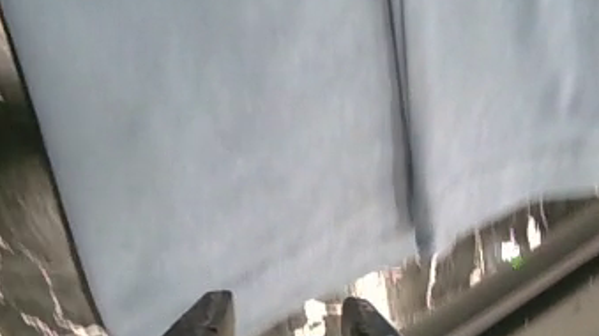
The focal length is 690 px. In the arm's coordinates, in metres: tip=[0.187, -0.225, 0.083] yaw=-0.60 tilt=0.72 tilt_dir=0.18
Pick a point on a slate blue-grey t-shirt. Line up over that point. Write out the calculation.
Slate blue-grey t-shirt: at (318, 23)
Where the gripper would land: (164, 208)
Error right in the image ≈ 0.055 m
Error up in the image ≈ 0.049 m
Image right, in the arm's axes = (cos(yaw), sin(yaw)) = (cos(-0.60), sin(-0.60)) = (0.825, -0.565)
Image up, in the arm's axes = (-sin(yaw), cos(yaw)) = (0.565, 0.825)
Move = error right · image right + error up · image up = 0.055 · (0.825, -0.565) + 0.049 · (0.565, 0.825) = (0.073, 0.009) m
Goal = tip + move = (0.187, -0.225) + (0.073, 0.009) = (0.260, -0.216) m
Distance to move = √(0.073² + 0.009²) = 0.074 m
Lined up to begin with (within 0.02 m)? 0.074 ≥ 0.02, so no
